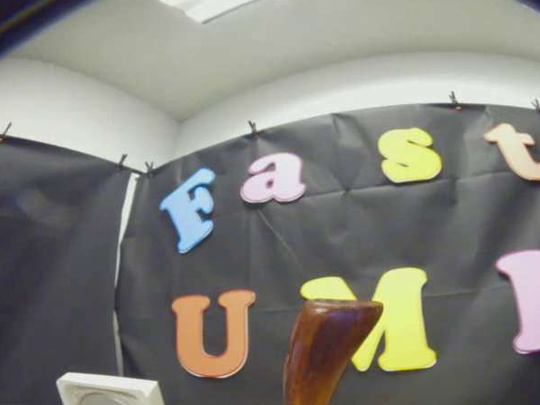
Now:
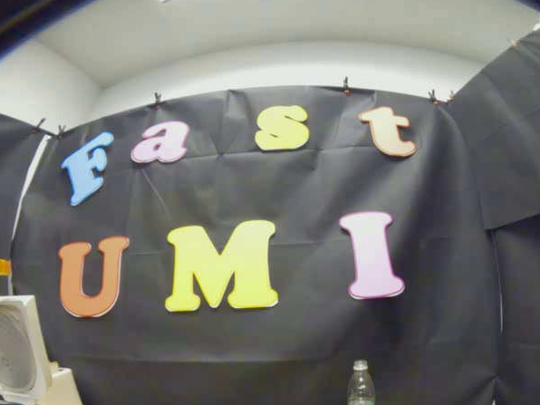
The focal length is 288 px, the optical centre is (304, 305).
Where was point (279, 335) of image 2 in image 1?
[436, 398]
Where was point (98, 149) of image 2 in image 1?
[199, 188]
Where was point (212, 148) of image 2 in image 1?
[335, 182]
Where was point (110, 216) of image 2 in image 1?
[229, 266]
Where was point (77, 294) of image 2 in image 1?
[197, 352]
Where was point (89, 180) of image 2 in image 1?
[196, 224]
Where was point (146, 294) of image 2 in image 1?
[280, 356]
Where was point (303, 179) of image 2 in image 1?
[447, 216]
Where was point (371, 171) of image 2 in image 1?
[516, 201]
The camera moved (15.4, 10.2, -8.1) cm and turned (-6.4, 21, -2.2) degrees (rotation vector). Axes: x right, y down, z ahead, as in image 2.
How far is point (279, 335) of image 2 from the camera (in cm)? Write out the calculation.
Match in image 1: (436, 398)
Lens distortion: too large to triangulate
Depth ≈ 81.7 cm
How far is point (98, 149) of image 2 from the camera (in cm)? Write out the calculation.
Match in image 1: (199, 188)
Lens distortion: too large to triangulate
Depth ≈ 75.0 cm
